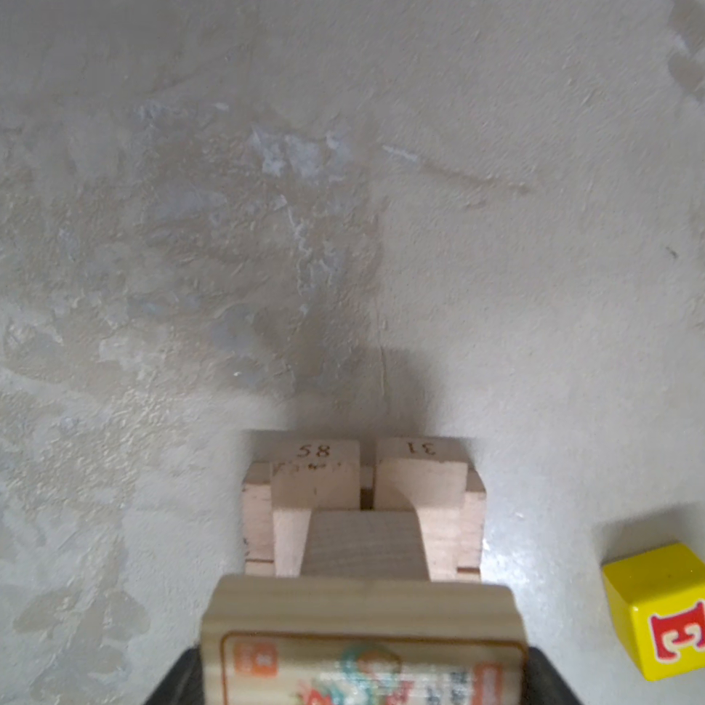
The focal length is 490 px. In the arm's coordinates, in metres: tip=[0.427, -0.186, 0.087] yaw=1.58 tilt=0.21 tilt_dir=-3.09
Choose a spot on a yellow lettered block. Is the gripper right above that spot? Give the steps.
Yellow lettered block: at (668, 605)
Going straight down, the gripper lands at: (358, 631)
Error right in the image ~ 0.095 m
Error up in the image ~ -0.035 m (measured in the arm's xy plane; from this camera angle, the point appears above the landing spot)
Image right, in the arm's axes = (cos(yaw), sin(yaw)) = (cos(1.58), sin(1.58)) = (-0.009, 1.000)
Image up, in the arm's axes = (-sin(yaw), cos(yaw)) = (-1.000, -0.009)
Move = error right * image right + error up * image up = 0.095 * (-0.009, 1.000) + (-0.035) * (-1.000, -0.009) = (0.034, 0.095) m
Target = tip + move = (0.427, -0.186) + (0.034, 0.095) = (0.461, -0.091) m
Distance to move = sqrt(0.034**2 + 0.095**2) = 0.101 m
Lined up (within 0.02 m)? 0.101 >= 0.02, so no
